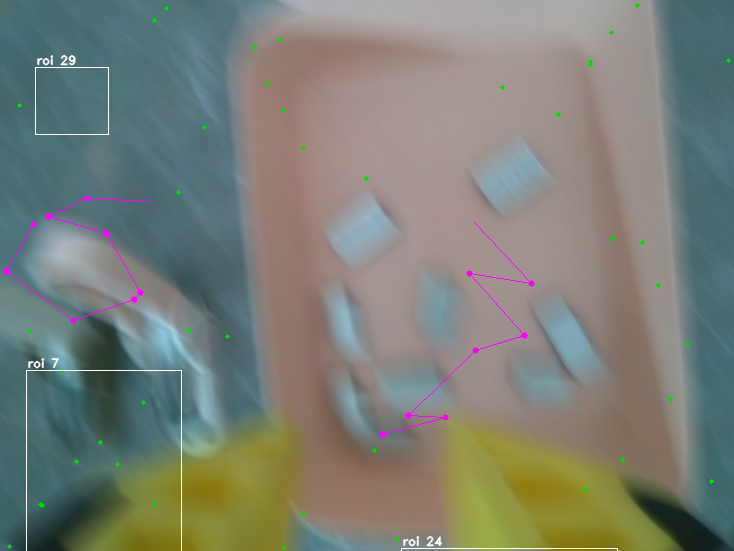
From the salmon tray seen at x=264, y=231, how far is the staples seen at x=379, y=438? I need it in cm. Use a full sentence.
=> The 3D distance between the salmon tray seen at x=264, y=231 and the staples seen at x=379, y=438 comes to 9.8 centimeters.
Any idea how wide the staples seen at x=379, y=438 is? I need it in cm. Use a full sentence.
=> The real-world width of the staples seen at x=379, y=438 is close to 1.3 centimeters.
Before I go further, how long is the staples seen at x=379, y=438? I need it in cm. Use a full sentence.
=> The longest visible dimension of the staples seen at x=379, y=438 is 2.5 centimeters.
